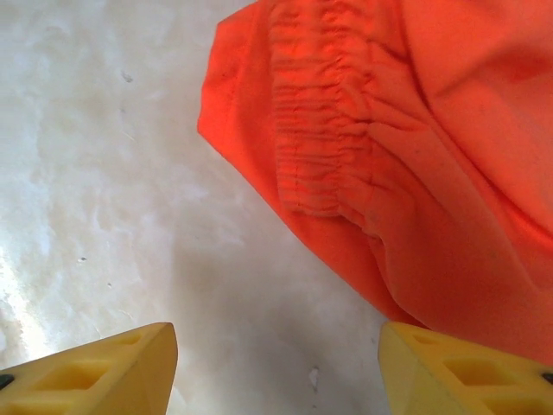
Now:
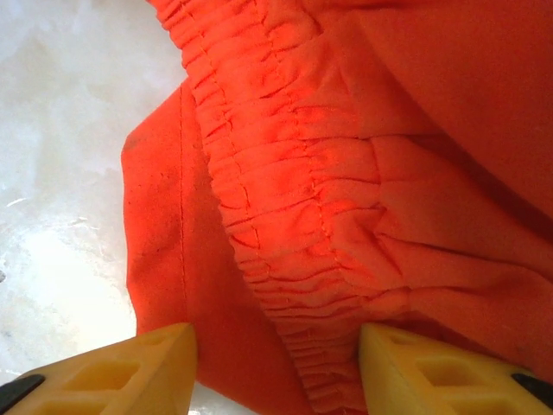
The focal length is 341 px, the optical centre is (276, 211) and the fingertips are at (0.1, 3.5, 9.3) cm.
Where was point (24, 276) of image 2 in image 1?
[143, 83]
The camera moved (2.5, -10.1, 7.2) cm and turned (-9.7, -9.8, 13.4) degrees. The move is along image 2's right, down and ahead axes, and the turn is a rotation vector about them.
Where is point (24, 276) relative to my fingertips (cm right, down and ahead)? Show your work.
In image 1: (143, 83)
Lens distortion: small
Without the rotation = (143, 83) rotated by (9.7, 9.8, -13.4) degrees = (167, 52)
Parallax in y = 52 - 276 = -224 px
Pixels from centre = 52 - 211 = -159 px
Depth = (focal length × move down - pixels from centre × move ahead) / parallax = (341 × (-10.1) - (-159) × 7.2) / (-224) = (-3444.1 - (-1144.8)) / (-224) = -2299.3 / (-224) = 10.3 cm
Right of the camera = (x - centre x) × depth / focal length = (24 - 276) × 10.3 / 341 = -7.6 cm
Down from the camera = (y - centre y) × depth / focal length = (276 - 211) × 10.3 / 341 = 2.0 cm
From the fingertips = (right, down, depth) - fingertips = (-7.6, 2.0, 10.3) - (0.1, 3.5, 9.3) = (-7.7, -1.5, 1.0) cm
Between the fingers? no
